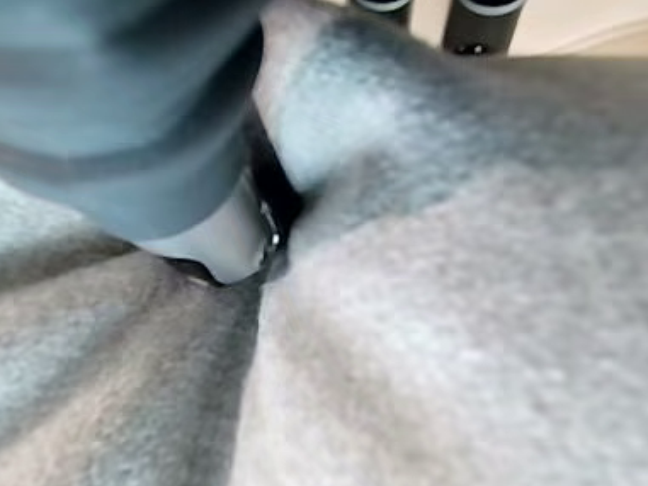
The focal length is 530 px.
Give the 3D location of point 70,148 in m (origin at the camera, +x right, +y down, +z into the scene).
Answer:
(-0.031, -0.012, 0.062)

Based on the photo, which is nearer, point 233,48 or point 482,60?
point 233,48

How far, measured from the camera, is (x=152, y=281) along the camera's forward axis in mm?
92

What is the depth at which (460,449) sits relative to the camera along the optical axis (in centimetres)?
7.0

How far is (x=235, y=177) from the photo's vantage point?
0.268 ft

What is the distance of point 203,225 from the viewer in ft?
0.267

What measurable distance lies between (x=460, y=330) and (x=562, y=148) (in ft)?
0.090

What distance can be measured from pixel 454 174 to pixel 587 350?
0.028 m

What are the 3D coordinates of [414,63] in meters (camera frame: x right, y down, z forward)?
(0.014, -0.028, 0.084)

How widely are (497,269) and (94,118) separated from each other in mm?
54

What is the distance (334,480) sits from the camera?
0.079 metres

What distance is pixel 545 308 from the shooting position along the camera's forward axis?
2.72 inches

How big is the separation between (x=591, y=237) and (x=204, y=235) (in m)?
0.052

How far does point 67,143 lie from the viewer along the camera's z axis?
0.061 m

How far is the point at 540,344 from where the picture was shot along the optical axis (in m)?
0.068

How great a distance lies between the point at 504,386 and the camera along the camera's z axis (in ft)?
0.225

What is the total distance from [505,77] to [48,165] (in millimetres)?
67

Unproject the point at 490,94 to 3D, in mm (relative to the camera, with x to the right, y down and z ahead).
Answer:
(24, -22, 81)

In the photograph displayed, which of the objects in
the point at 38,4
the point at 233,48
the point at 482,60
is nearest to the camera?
the point at 38,4

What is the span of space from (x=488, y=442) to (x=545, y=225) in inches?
1.09

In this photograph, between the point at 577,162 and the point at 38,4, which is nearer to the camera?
the point at 38,4

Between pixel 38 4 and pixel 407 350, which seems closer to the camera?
pixel 38 4

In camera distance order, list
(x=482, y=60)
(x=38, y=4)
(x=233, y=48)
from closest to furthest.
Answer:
(x=38, y=4)
(x=233, y=48)
(x=482, y=60)
